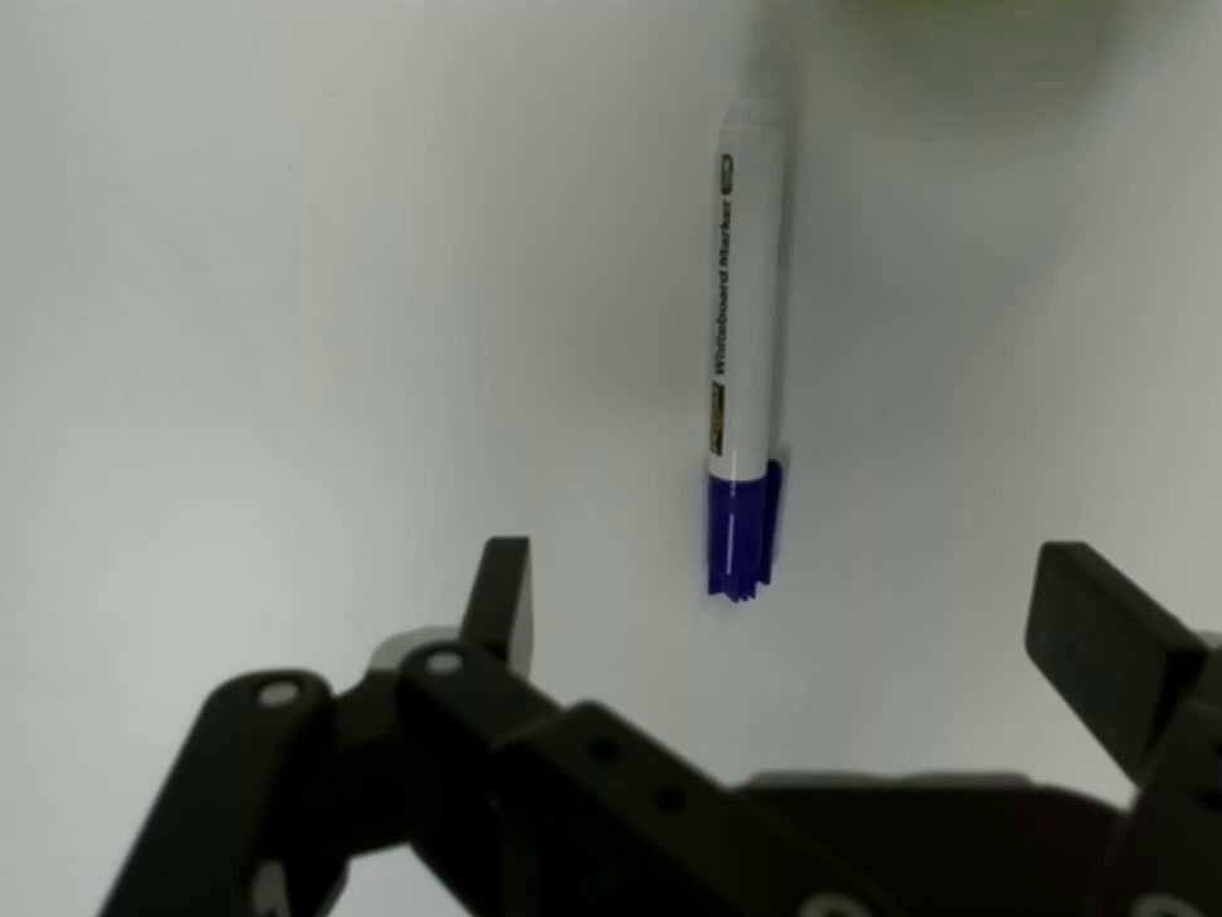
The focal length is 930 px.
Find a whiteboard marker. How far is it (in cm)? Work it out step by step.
Location: (745, 294)
Opposite edges: (743, 600), (751, 60)
Apparent size = √((751 - 743)² + (600 - 60)²) = 540 px
Actual size ≈ 14.0 cm
Depth = focal length · actual size / apparent size = 930 · 14.0 / 540 = 24.1 cm
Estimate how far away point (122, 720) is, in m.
0.29
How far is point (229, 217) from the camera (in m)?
0.23
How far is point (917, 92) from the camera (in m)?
0.23
